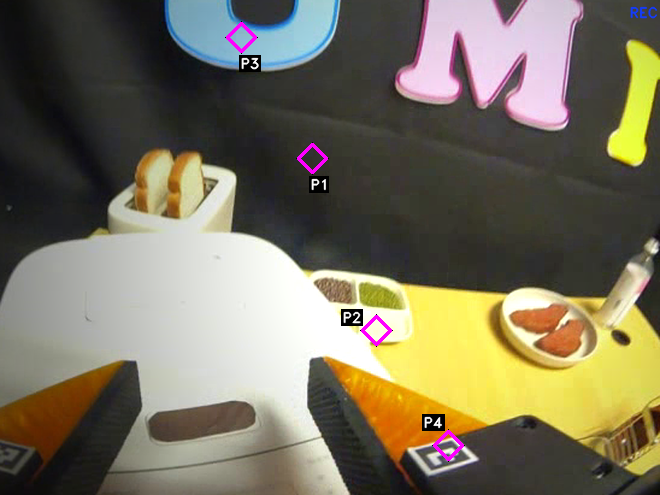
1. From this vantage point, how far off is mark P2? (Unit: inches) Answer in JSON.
{"answer_in": 20.4}
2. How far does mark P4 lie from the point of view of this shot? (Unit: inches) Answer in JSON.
{"answer_in": 3.6}
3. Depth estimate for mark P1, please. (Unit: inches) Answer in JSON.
{"answer_in": 23.8}
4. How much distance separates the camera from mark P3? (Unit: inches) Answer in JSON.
{"answer_in": 19.4}
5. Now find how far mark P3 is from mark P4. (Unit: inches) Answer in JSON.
{"answer_in": 23.7}
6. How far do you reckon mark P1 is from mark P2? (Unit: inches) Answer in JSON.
{"answer_in": 12.4}
